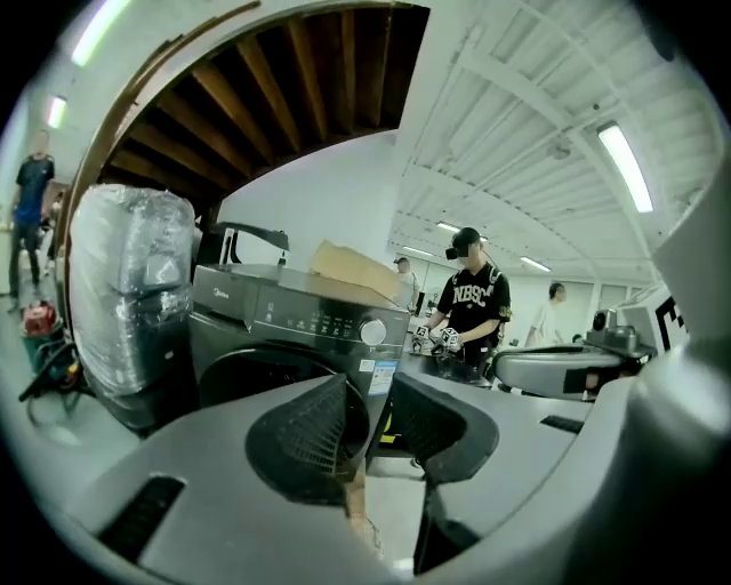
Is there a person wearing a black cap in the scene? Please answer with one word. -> Yes
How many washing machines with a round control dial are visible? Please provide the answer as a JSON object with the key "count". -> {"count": 1}
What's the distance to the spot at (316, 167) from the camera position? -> Roughly 5 feet from the viewpoint.
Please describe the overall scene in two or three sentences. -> The photo is a wide, fisheye view of an indoor workspace with white walls, a white ceiling and bright strip lights, with the dark underside of a staircase at the upper left. A dark front-loading washing machine stands near the centre, beside a tall item wrapped in clear plastic, and the gripper's two dark, textured fingers extend from below. Several people are in the room, including one in a black shirt who is wearing a headset and gloves.
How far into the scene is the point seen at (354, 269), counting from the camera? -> That's 3 feet.
